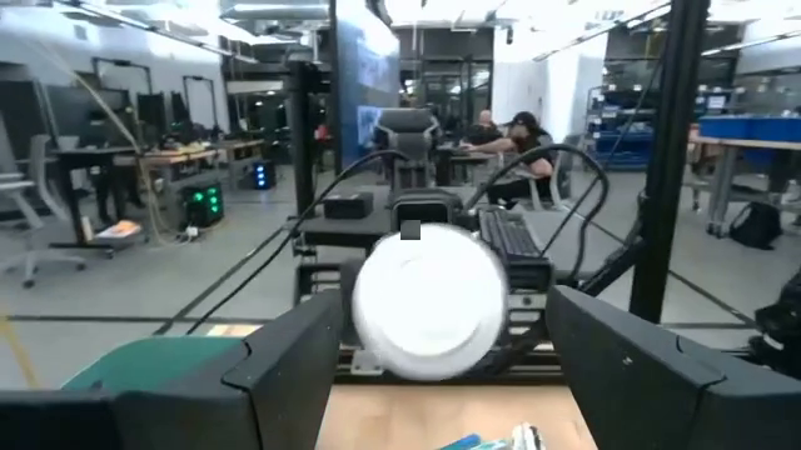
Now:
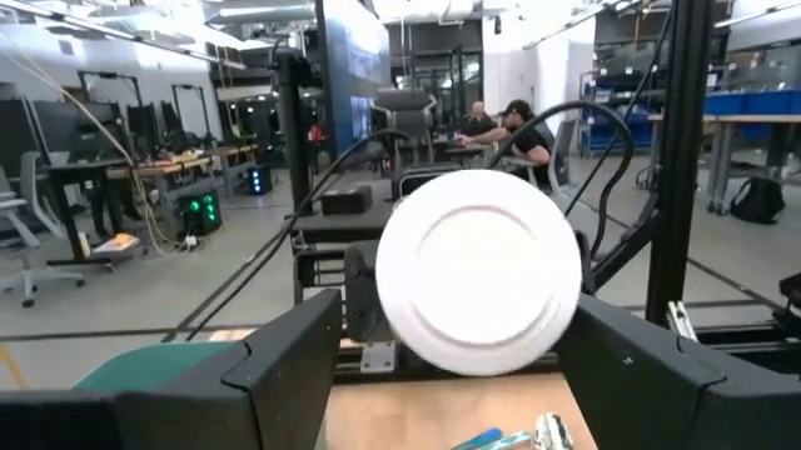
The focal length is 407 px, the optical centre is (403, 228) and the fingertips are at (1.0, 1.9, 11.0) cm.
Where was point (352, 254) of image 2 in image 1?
[346, 270]
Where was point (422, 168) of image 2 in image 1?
[417, 194]
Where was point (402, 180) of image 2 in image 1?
[397, 205]
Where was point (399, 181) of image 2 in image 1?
[395, 205]
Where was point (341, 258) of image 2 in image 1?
[336, 270]
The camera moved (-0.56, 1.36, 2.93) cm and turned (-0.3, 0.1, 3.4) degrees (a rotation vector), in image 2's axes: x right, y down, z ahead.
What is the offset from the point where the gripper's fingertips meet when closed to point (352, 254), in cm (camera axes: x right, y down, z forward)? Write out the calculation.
Same point in image 1: (346, 270)
Lens distortion: small
Corrected for the turn = (346, 270) rotated by (0.3, -0.1, -3.4) degrees = (348, 271)
Parallax in y = 271 - 254 = 17 px
Pixels from centre = 271 - 228 = 43 px
Depth = (focal length * move down - pixels from centre * move ahead) / parallax = (407 * 1.36 - 43 * 2.93) / 17 = (553.52 - 125.99) / 17 = 427.53 / 17 = 25.1 cm
Right of the camera = (x - centre x) * depth / focal length = (352 - 403) * 25.1 / 407 = -3.1 cm
Down from the camera = (y - centre y) * depth / focal length = (254 - 228) * 25.1 / 407 = 1.6 cm
From the fingertips = (right, down, depth) - fingertips = (-3.1, 1.6, 25.1) - (1.0, 1.9, 11.0) = (-4.1, -0.3, 14.1) cm
Between the fingers? no
